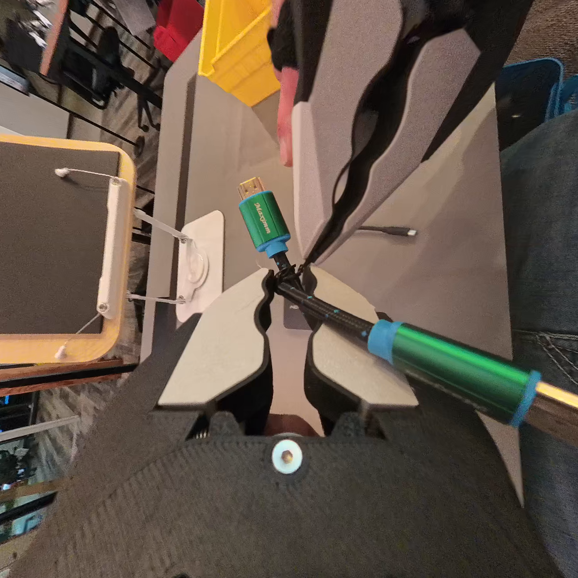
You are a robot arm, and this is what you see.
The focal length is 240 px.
**From where this photo was taken, how far away is the surface at <273, 117> in cm? No need to be exact. Leave out the unit.**
42

**quick check: the surface at <281, 492> or the surface at <26, 172> closer to cam?**
surface at <281, 492>

**How much larger is the depth of the surface at <493, 349> than that of the surface at <516, 7> in cm? No need to be exact. Leave out the unit.**
13

**I'd like to know the distance between the surface at <281, 492> and the surface at <273, 117>. In cm, please. No need to be exact. Leave out the unit.**
51

**Given 5 centimetres, is the surface at <286, 56> nearer the camera than that? True or false?**
False.

**distance camera the surface at <160, 19>
In cm, please. No need to be exact. Leave out the unit.**
209

**distance from the surface at <160, 19> to the surface at <286, 56> in cm? No need to be exact. Leave out the unit.**
318

**What's the as-the-crow-flies distance from the surface at <26, 172> to the surface at <516, 7> in cm? No need to be exact. Leave out the unit.**
56

